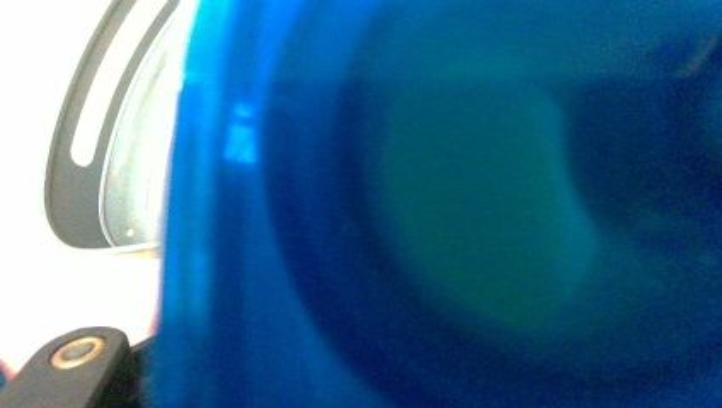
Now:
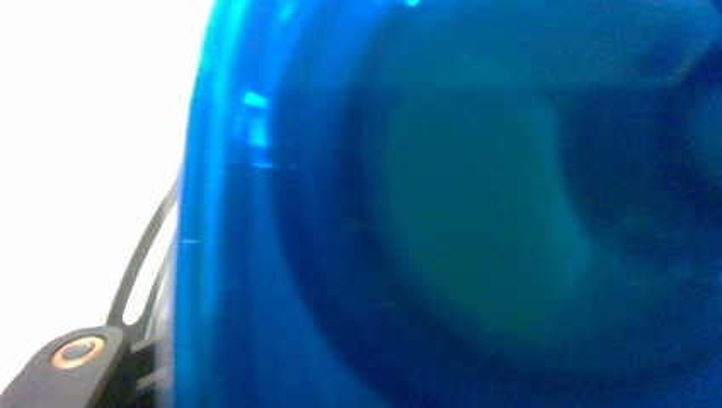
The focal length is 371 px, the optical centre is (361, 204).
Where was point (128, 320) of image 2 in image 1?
[79, 162]
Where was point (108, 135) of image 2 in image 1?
[41, 17]
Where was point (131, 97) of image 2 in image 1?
out of view
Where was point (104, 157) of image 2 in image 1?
[41, 38]
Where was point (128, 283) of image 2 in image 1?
[72, 120]
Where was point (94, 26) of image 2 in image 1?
out of view
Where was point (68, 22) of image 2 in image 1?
out of view
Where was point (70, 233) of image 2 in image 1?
[17, 111]
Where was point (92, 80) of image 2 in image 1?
out of view
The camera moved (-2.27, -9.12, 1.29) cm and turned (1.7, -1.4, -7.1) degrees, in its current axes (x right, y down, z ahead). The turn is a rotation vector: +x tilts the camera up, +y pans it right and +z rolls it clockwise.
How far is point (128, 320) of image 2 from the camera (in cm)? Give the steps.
Same point in image 1: (79, 162)
Lens distortion: small
Without the rotation = (79, 162) rotated by (-1.7, 1.4, 7.1) degrees = (101, 141)
Disparity in y = 141 − 320 = -179 px
Pixels from centre = 141 − 204 = -63 px
Depth = (focal length × move down − pixels from centre × move ahead) / disparity = (371 × (-9.12) − (-63) × 1.29) / (-179) = (-3383.52 − (-81.27)) / (-179) = -3302.25 / (-179) = 18.4 cm
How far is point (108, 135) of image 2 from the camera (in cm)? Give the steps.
Same point in image 1: (41, 17)
Lens distortion: small
Without the rotation = (41, 17) rotated by (-1.7, 1.4, 7.1) degrees = (85, -2)
Disparity in y = -2 − 135 = -137 px
Pixels from centre = -2 − 204 = -206 px
Depth = (focal length × move down − pixels from centre × move ahead) / disparity = (371 × (-9.12) − (-206) × 1.29) / (-137) = (-3383.52 − (-265.74)) / (-137) = -3117.78 / (-137) = 22.8 cm
